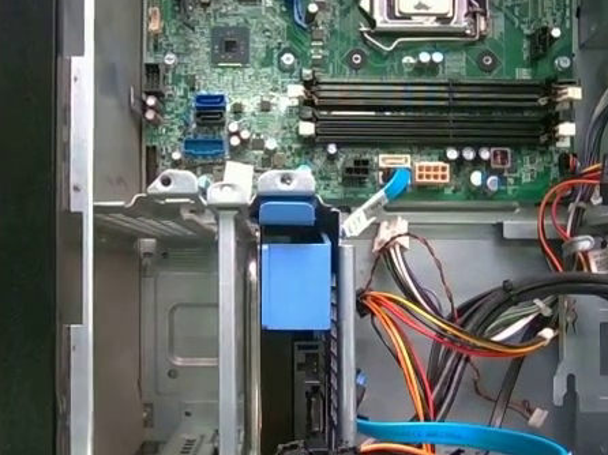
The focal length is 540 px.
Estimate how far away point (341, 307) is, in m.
0.174
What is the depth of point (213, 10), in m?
0.308
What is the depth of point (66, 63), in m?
0.152
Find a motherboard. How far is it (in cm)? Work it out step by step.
Position in the image: (352, 57)
Edge pixels: (145, 67), (571, 67)
Size in the image = 571 - 145 = 426 px
Actual size ≈ 24.3 cm
Distance = focal length * actual size / size in the image = 540 * 24.3 / 426 = 30.8 cm
